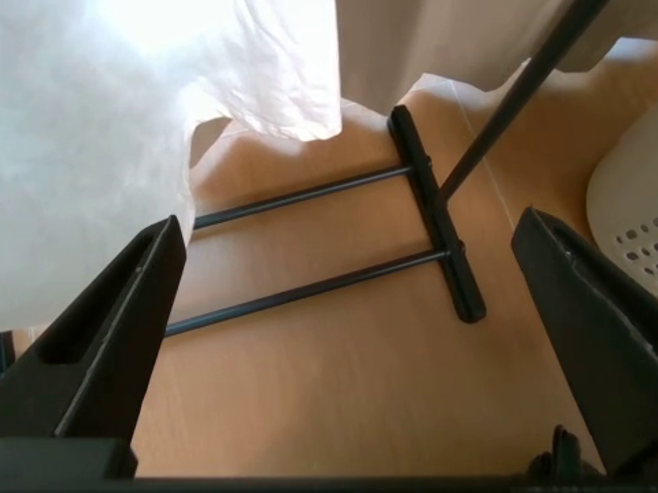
Prompt: Length of the straight line joining the spot at pixel [346, 167] and the spot at pixel [189, 384], in centimetres?
Response: 45.5 cm.

Prompt: Who is nearer to the camera, the spot at pixel [346, 167] or the spot at pixel [189, 384]?
Response: The spot at pixel [189, 384].

Prompt: Along the viewing direction, how far away is the spot at pixel [432, 81], in centimetres?
Response: 87.4 cm.

Prompt: Under 50 cm from the camera, the spot at pixel [480, 32]? Answer yes or no.
Response: No.

Prompt: So how far away from us is the spot at pixel [529, 107] in this picture, in centimetres?
Response: 87.3 cm.

